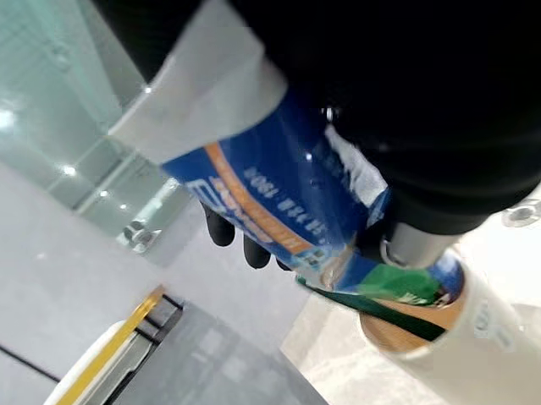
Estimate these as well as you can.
**Quick one: depth of point column 216, row 283? Report lengths in cm.**
Depth: 46.2 centimetres.

**Does point column 506, row 378 sit beyond the 9 centimetres mark from the camera?**
Yes.

**Between point column 17, row 281 and point column 342, row 249, which is further from where the shot was taken?**
Probably point column 17, row 281.

**How far is point column 102, row 172 from me, looking through this camera? Report lengths in cm.**
The camera is 45.3 centimetres from point column 102, row 172.

**What's the camera depth reading for point column 166, row 223? Report lengths in cm.**
Depth: 46.0 centimetres.

